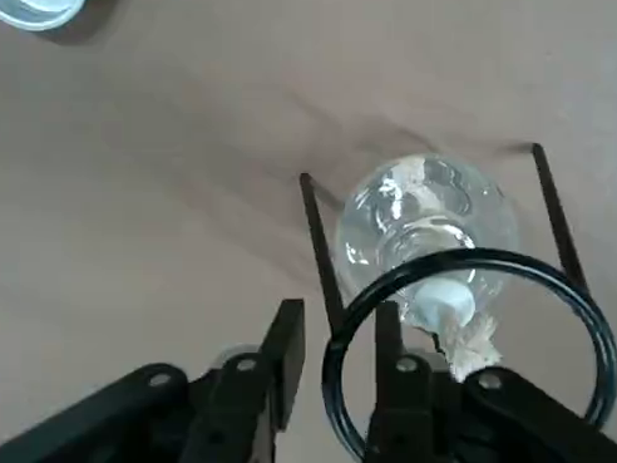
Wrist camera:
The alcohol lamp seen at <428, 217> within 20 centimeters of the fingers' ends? yes
